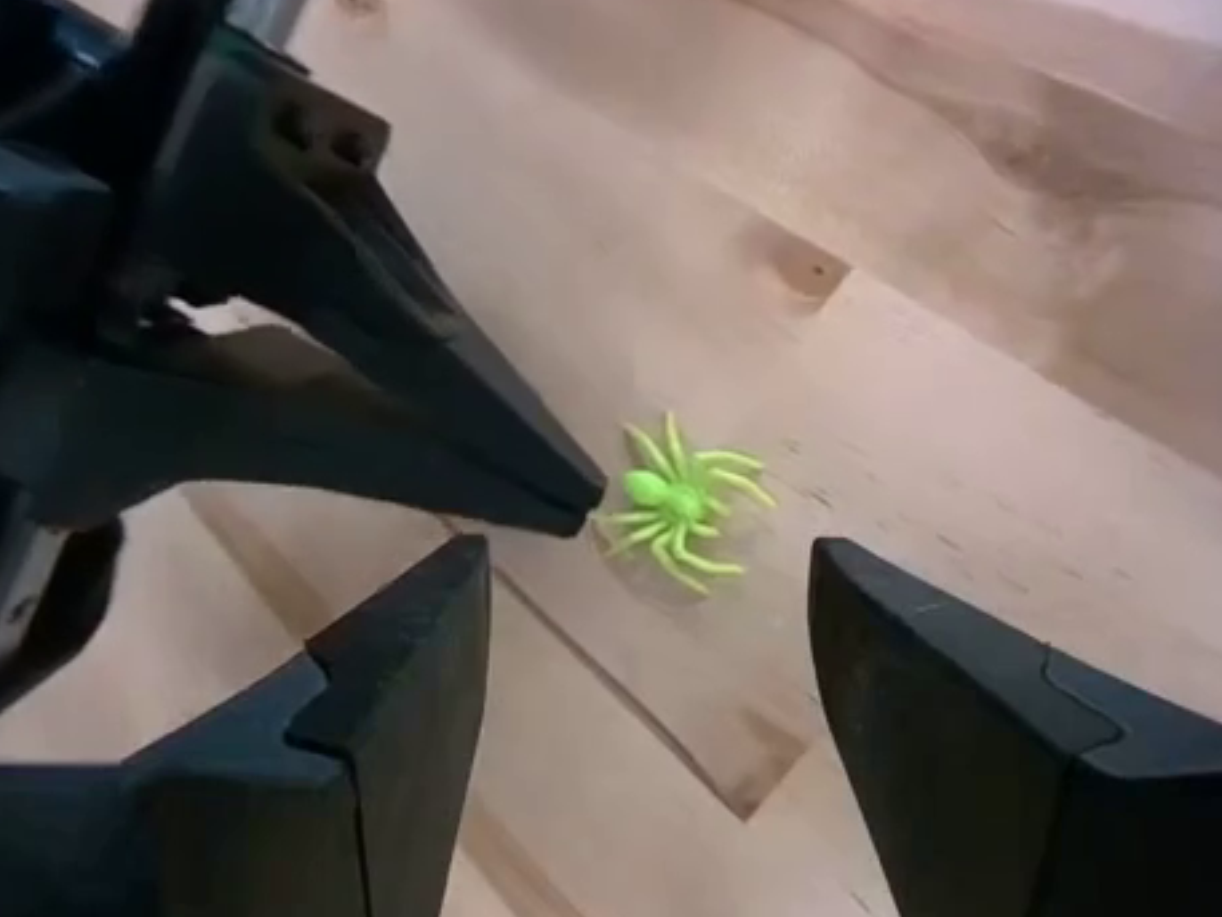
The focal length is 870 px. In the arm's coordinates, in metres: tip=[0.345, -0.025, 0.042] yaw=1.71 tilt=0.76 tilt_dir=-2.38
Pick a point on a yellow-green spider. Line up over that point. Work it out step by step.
Yellow-green spider: pixel (677, 511)
Where the gripper would land: (778, 601)
Error right in the picture ≈ -0.017 m
Error up in the picture ≈ 0.017 m
Picture right, in the arm's axes = (cos(yaw), sin(yaw)) = (cos(1.71), sin(1.71)) = (-0.139, 0.990)
Picture up, in the arm's axes = (-sin(yaw), cos(yaw)) = (-0.990, -0.139)
Move = error right · picture right + error up · picture up = -0.017 · (-0.139, 0.990) + 0.017 · (-0.990, -0.139) = (-0.014, -0.019) m
Target = tip + move = (0.345, -0.025) + (-0.014, -0.019) = (0.331, -0.044) m
Distance to move = √((-0.014)² + (-0.019)²) = 0.024 m
Already lined up (within 0.02 m)? 0.024 ≥ 0.02, so no
